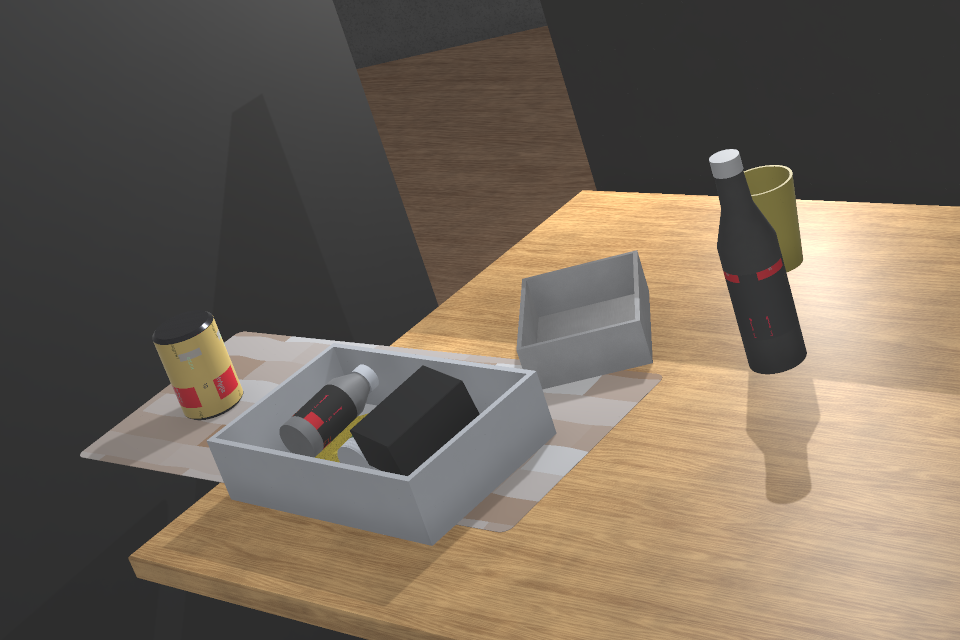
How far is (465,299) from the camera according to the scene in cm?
233.7

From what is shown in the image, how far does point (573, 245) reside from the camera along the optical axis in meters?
2.381

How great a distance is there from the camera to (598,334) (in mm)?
2042

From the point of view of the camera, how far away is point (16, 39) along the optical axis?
2289 millimetres

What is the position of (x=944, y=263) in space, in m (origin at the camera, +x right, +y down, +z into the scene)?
(0.491, -0.060, 2.057)

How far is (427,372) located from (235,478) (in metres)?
0.250

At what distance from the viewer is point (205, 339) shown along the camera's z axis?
7.278 ft

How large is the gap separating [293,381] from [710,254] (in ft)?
1.668

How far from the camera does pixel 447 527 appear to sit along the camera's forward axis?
187.6cm

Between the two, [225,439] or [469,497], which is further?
[225,439]

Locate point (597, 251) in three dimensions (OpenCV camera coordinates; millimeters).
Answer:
(142, -83, 2345)

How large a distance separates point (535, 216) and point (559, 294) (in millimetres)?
2215

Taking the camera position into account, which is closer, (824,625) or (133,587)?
(824,625)

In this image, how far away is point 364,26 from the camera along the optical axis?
18.814 ft

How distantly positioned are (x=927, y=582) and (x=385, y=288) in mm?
1317

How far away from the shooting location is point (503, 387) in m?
1.988

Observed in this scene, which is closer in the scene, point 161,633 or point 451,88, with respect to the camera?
point 161,633
